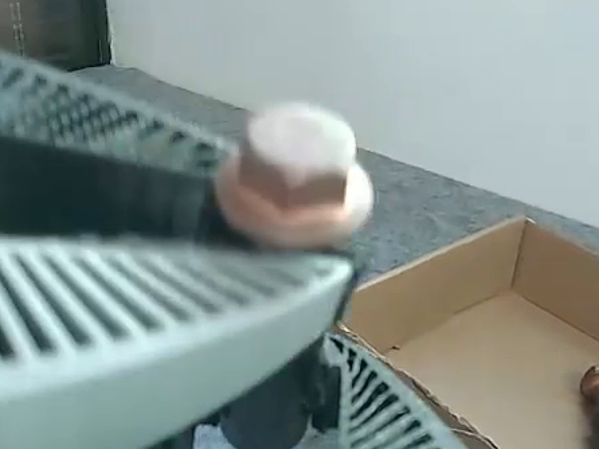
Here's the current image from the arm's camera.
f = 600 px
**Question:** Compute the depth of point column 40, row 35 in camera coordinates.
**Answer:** 0.687 m

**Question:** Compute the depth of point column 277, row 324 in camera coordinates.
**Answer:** 0.082 m

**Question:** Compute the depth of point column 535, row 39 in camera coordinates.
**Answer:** 0.430 m

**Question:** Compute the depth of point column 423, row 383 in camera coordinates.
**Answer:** 0.301 m

